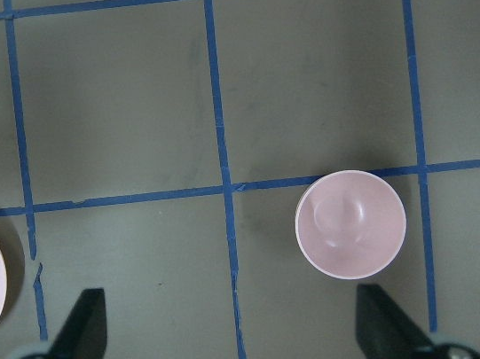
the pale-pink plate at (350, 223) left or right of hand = right
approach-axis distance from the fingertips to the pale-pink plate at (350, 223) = 13.0 in
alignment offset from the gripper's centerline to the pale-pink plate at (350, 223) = right 6.6 in; down 2.7 in
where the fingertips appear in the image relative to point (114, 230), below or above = below
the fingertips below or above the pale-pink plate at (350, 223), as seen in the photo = below
